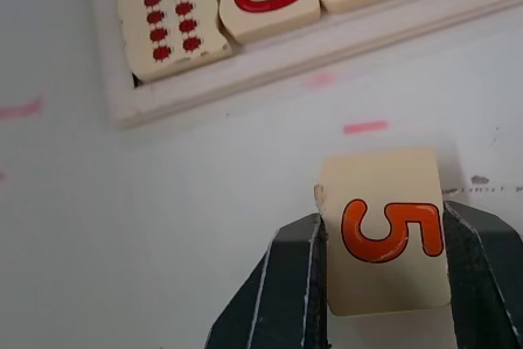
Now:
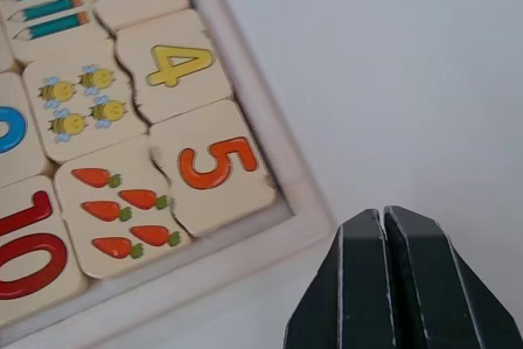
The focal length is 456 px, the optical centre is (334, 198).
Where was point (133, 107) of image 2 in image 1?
out of view
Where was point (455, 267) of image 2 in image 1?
on the gripper
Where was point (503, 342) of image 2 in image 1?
on the gripper
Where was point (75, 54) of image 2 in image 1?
out of view
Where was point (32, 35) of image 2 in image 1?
out of view
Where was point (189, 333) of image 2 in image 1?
[414, 55]
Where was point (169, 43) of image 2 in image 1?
out of view
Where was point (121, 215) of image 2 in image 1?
out of view
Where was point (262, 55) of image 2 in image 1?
out of view
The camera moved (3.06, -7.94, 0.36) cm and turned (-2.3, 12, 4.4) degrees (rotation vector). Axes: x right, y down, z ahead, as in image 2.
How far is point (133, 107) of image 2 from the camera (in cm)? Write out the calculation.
Match in image 1: out of view, so can't triangulate
Estimated depth ≈ 13.3 cm
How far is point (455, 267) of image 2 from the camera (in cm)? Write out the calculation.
Match in image 1: it moves with the camera, so can't triangulate
Estimated depth ≈ 7.2 cm
